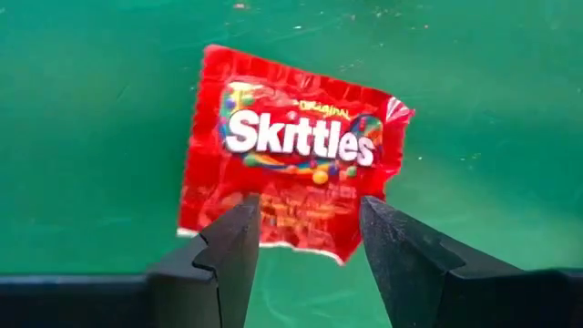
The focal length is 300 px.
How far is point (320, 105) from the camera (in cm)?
10.9
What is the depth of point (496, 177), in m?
0.13
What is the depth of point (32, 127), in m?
0.10
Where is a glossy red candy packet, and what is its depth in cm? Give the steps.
Position in the image: (296, 142)
Opposite edges: (190, 138), (392, 175)
Apparent span = √((392 - 190)² + (175 - 138)²) = 205 px
Physical span ≈ 7.8 cm
Depth = focal length · physical span / apparent span = 300 · 7.8 / 205 = 11.4 cm
